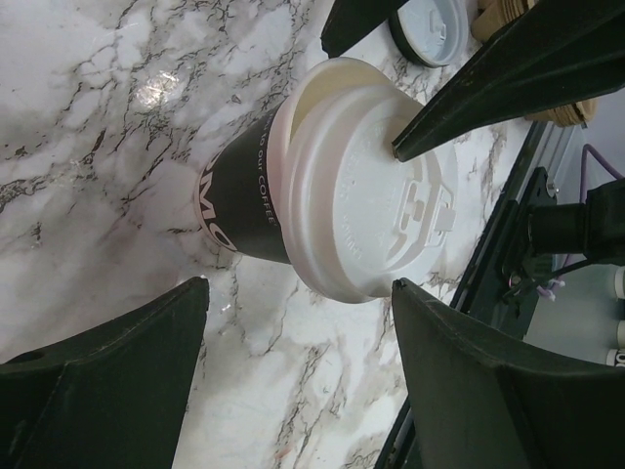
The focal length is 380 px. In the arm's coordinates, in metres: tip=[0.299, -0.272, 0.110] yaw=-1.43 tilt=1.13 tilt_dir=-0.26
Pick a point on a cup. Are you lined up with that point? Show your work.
Cup: pixel (309, 191)
Where the gripper would land if lowered vertically: (298, 287)
Gap right in the image: about -0.014 m (measured parallel to the ground, though from here the point appears right of the landing spot)
Gap up in the image: about 0.031 m
Image right, in the arm's axes = (cos(yaw), sin(yaw)) = (cos(-1.43), sin(-1.43)) = (0.140, -0.990)
Image up, in the arm's axes = (-sin(yaw), cos(yaw)) = (0.990, 0.140)
Move = gap right * image right + gap up * image up = -0.014 * (0.140, -0.990) + 0.031 * (0.990, 0.140) = (0.029, 0.018) m
Target = tip + move = (0.299, -0.272) + (0.029, 0.018) = (0.328, -0.254) m
Distance to move = sqrt(0.029^2 + 0.018^2) = 0.034 m
Lined up (within 0.02 m)? 0.034 >= 0.02, so no
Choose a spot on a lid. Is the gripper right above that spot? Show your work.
Lid: pixel (428, 28)
Where the gripper would land if lowered vertically: (298, 287)
Gap right in the image: about 0.206 m
Gap up in the image: about 0.239 m
Image right, in the arm's axes = (cos(yaw), sin(yaw)) = (cos(-1.43), sin(-1.43)) = (0.140, -0.990)
Image up, in the arm's axes = (-sin(yaw), cos(yaw)) = (0.990, 0.140)
Move = gap right * image right + gap up * image up = 0.206 * (0.140, -0.990) + 0.239 * (0.990, 0.140) = (0.265, -0.170) m
Target = tip + move = (0.299, -0.272) + (0.265, -0.170) = (0.564, -0.442) m
Distance to move = sqrt(0.265^2 + (-0.170)^2) = 0.315 m
Lined up (within 0.02 m)? 0.315 >= 0.02, so no
